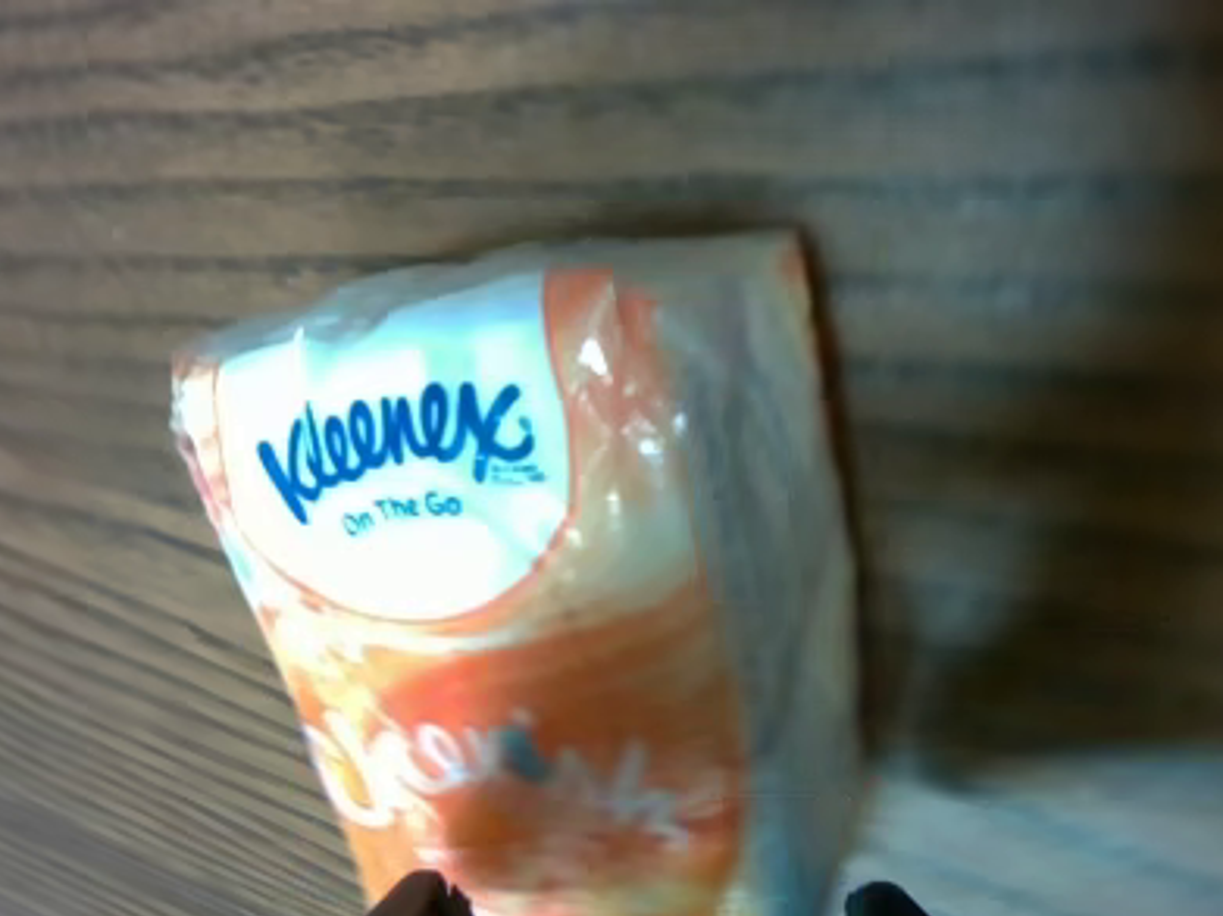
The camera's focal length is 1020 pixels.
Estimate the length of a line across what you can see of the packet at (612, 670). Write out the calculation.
Physical size ≈ 5.2 cm
Edge pixels: (302, 719), (852, 633)
Size in pixels = √((852 − 302)² + (719 − 633)²) = 557 px
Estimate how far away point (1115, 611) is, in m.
0.09
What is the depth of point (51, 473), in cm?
14.1
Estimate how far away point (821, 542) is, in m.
0.09
